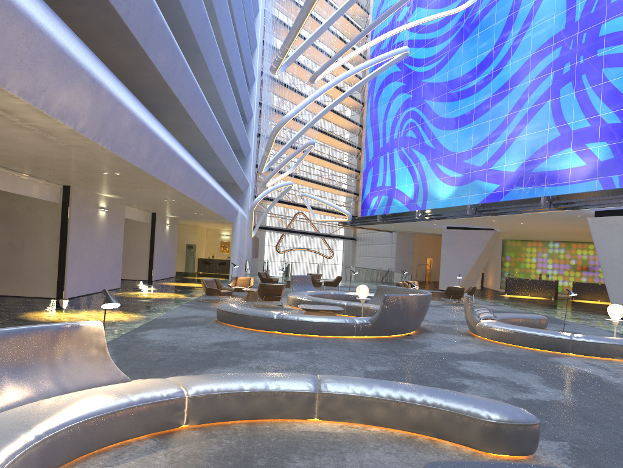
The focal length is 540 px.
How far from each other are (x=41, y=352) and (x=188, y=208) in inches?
744

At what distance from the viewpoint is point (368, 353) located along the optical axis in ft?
32.9

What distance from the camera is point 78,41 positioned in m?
8.31

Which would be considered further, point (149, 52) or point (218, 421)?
point (149, 52)

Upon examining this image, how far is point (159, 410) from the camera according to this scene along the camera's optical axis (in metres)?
4.94

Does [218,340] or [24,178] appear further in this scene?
[24,178]

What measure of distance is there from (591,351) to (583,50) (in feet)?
55.4

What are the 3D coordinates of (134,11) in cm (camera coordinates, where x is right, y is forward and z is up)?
(-343, 1046, 466)

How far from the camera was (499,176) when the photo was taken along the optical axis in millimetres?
27354

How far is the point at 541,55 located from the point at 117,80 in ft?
70.2

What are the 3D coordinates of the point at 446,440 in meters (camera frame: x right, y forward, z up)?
(1.31, 5.23, -1.82)

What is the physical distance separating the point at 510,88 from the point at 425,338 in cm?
1916

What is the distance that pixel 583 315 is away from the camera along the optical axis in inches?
850

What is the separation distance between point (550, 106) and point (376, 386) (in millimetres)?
22648

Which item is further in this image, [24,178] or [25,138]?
[24,178]

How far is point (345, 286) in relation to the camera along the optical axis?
3221 cm

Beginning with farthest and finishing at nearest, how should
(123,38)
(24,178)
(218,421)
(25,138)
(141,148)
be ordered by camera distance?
(24,178) > (123,38) > (141,148) > (25,138) > (218,421)

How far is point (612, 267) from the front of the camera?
2112 cm

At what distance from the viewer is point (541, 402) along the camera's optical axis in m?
7.09

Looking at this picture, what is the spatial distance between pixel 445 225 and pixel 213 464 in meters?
31.6

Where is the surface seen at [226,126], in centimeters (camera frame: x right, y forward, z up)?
(-511, 3246, 757)

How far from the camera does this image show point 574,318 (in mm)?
19970

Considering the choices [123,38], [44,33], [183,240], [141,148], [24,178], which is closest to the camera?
[44,33]
